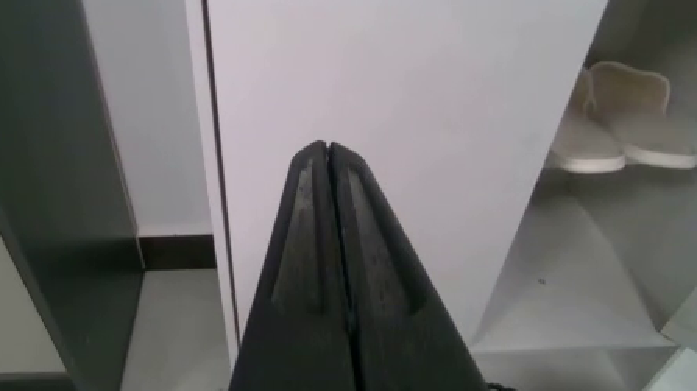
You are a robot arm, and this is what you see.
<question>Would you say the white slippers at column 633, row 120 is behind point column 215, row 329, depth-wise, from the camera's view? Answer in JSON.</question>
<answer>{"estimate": false}</answer>
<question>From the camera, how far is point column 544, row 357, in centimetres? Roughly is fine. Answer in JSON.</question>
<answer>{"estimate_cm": 59}</answer>
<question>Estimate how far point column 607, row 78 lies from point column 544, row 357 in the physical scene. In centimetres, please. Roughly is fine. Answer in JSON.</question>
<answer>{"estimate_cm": 30}</answer>
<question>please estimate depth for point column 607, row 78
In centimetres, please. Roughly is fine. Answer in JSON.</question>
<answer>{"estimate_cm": 55}</answer>
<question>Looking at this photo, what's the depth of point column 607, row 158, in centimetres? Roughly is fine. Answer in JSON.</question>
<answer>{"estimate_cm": 46}</answer>
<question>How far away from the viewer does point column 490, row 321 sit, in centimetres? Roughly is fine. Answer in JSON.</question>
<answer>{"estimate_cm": 59}</answer>
